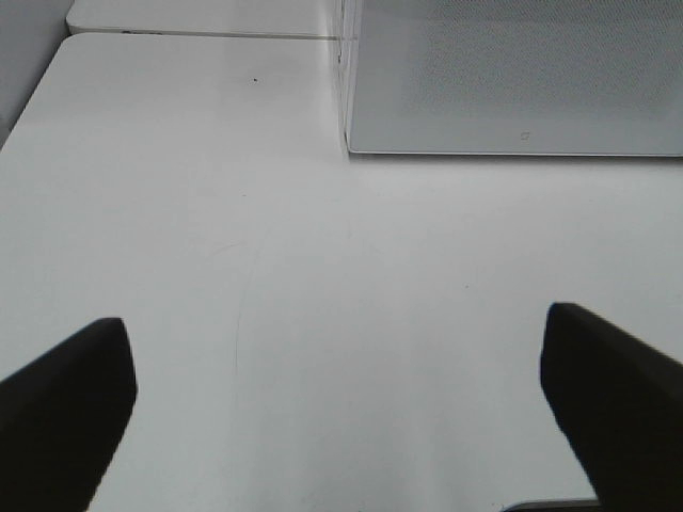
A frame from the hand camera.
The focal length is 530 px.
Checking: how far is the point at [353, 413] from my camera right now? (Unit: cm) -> 35.9 centimeters.
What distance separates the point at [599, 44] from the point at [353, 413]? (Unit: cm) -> 36.1 centimeters.
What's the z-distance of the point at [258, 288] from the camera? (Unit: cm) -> 42.4 centimeters.
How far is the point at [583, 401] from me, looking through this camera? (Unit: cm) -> 10.6 centimeters.
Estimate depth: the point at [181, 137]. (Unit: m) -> 0.547 meters.
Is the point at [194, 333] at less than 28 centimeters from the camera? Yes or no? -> No.
